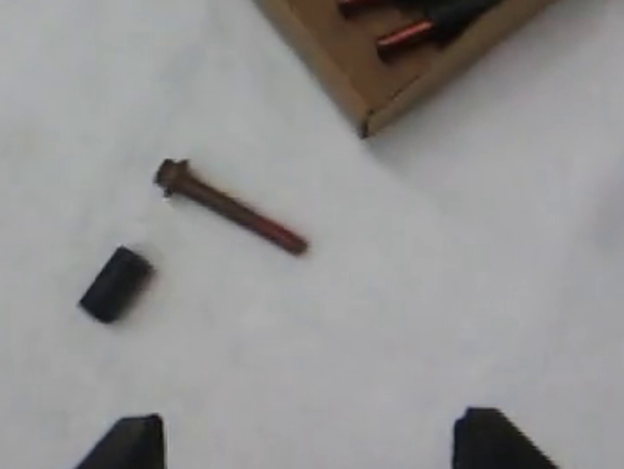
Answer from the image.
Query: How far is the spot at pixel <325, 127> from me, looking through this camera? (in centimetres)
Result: ~32.8 centimetres.
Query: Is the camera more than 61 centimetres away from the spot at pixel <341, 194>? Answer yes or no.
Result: No.
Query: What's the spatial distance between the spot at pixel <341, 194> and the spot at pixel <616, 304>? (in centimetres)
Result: ~10.8 centimetres.
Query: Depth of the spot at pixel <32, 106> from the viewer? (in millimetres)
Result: ~334 millimetres.
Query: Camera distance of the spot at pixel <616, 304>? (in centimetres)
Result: ~32.2 centimetres.
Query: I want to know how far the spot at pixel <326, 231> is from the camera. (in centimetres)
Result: ~32.7 centimetres.
